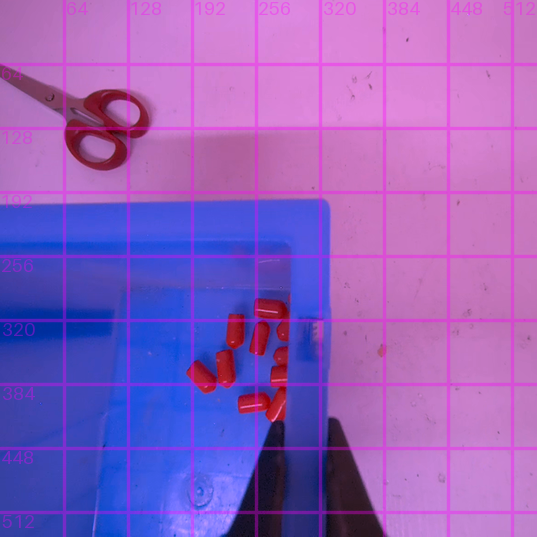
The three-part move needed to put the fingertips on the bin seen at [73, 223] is 8 cm left, 5 cm up and 4 cm forward.
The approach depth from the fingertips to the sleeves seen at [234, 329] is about 10 cm.
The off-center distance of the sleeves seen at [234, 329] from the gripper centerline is 5 cm left.
